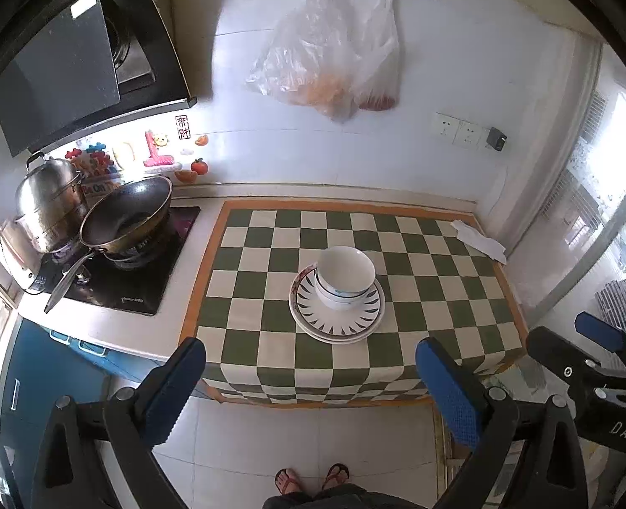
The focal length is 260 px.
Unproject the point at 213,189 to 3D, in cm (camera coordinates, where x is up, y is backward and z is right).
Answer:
(21.6, -79.2, -33.0)

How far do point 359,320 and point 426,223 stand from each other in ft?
1.449

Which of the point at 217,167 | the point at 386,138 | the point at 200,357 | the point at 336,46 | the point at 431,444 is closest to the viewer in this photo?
the point at 200,357

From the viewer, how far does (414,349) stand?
49.2 cm

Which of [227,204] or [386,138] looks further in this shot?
[227,204]

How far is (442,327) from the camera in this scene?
528 mm

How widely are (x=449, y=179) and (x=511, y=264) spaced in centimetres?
37.9

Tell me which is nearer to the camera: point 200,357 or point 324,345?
point 200,357

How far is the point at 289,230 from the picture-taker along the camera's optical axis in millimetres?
714

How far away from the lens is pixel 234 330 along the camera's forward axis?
505 mm

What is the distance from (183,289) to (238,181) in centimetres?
39.6

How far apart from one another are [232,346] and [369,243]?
44.0cm

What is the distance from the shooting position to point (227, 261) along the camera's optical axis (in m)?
0.629

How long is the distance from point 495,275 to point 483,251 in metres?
0.090

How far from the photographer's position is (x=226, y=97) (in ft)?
1.869

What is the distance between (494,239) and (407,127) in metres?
0.496

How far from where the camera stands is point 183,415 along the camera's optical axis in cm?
94.8

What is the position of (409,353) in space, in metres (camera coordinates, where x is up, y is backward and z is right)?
(-0.206, -0.486, 0.203)

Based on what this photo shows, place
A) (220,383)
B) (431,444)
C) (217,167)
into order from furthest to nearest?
(431,444) → (217,167) → (220,383)

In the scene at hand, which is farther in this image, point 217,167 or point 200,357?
point 217,167

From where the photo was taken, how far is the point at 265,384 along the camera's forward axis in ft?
1.597

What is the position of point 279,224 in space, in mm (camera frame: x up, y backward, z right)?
(86, -727, -94)

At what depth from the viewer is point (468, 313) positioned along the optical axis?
1.813 feet
